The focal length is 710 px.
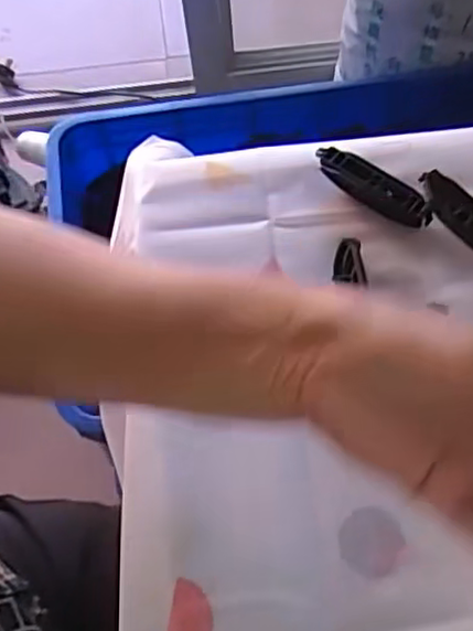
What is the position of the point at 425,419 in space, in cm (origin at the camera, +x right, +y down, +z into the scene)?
(7.3, 4.0, 27.2)

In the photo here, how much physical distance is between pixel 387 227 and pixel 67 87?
39.11 inches

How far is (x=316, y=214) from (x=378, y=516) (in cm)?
18.2

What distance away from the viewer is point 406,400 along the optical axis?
0.270 m

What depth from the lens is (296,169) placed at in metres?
0.446

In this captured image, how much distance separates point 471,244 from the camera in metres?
0.412

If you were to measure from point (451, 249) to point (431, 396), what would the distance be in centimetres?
17.3

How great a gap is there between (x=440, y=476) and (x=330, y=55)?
1036 mm

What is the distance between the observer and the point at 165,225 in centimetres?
43.8

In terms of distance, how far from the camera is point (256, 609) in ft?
1.081

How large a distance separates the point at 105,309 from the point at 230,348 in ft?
0.175

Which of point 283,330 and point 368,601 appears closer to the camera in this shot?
point 283,330

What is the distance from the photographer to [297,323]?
0.930 ft

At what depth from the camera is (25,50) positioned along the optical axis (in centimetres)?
154.6

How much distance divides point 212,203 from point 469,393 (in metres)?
0.226

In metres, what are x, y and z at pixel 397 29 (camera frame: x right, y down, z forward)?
(0.214, -0.379, 0.903)

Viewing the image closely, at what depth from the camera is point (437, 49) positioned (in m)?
0.893

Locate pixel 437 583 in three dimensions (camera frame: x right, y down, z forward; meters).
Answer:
(0.094, 0.123, 0.331)

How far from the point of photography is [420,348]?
26.0 centimetres
